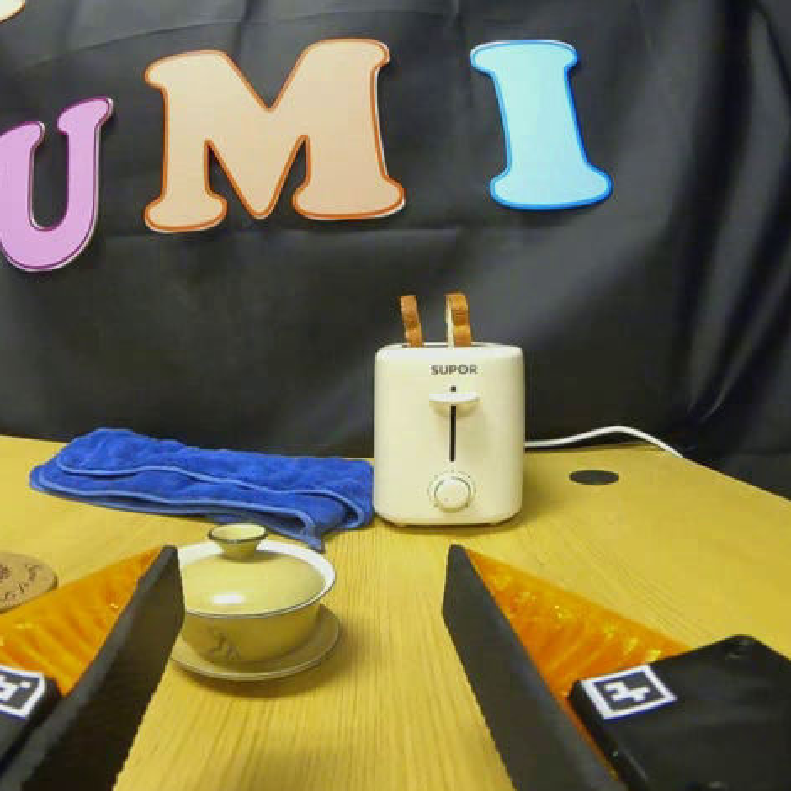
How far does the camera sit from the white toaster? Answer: roughly 410 millimetres
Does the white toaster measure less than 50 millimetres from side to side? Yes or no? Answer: no
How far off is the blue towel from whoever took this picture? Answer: roughly 437 millimetres
